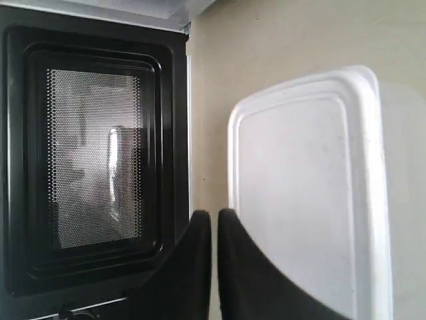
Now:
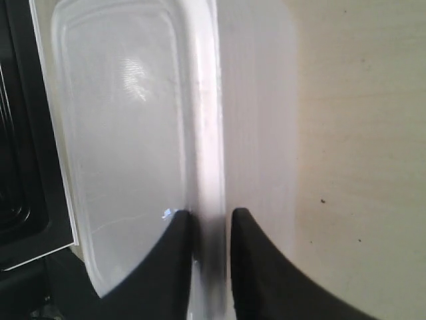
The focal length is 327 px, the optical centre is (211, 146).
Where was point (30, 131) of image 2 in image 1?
[173, 179]
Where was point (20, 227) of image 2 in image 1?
[152, 258]
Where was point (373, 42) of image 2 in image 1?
out of view
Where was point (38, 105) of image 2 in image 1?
[181, 159]
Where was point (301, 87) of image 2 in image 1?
out of view
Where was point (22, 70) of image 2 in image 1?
[174, 132]
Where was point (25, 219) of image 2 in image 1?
[157, 251]
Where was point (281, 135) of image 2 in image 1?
[412, 188]
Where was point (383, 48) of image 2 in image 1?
out of view
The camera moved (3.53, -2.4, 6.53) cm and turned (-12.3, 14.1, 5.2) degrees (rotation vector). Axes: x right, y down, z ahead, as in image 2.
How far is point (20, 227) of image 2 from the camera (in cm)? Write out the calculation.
Same point in image 1: (152, 258)
Lens distortion: small
Corrected for the turn = (152, 258) rotated by (12.3, -14.1, -5.2) degrees = (76, 198)
Disparity in x = 76 - 20 = 56 px
Pixels from centre = 76 - 211 = -135 px
Depth = (focal length * move right - pixels from centre * move ahead) / disparity = (327 * 3.53 - (-135) * 6.53) / 56 = (1154.31 - (-881.55)) / 56 = 2035.86 / 56 = 36.4 cm
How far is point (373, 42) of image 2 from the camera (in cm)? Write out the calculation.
Same point in image 1: out of view, so can't triangulate
Estimated depth: about 12.3 cm
